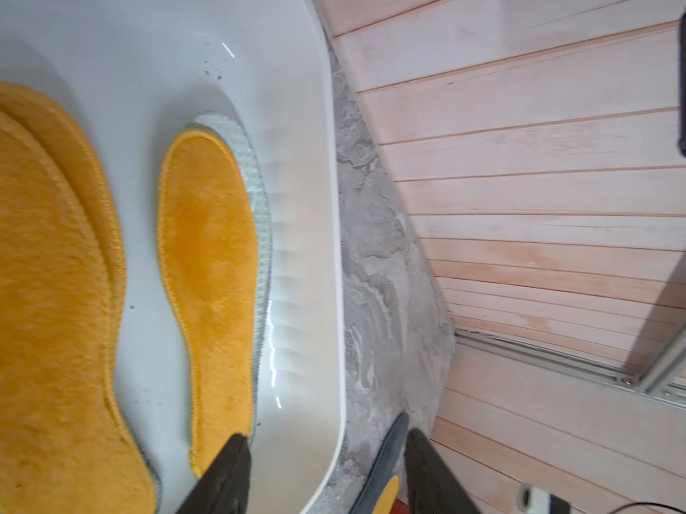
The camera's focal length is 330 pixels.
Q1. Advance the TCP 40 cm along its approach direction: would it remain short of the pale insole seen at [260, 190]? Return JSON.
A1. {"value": false}

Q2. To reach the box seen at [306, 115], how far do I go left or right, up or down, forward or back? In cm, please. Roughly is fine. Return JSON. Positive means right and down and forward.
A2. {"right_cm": -2, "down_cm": -7, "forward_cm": 18}

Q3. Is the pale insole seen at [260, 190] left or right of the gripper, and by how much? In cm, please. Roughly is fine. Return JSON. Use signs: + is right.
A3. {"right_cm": -5}

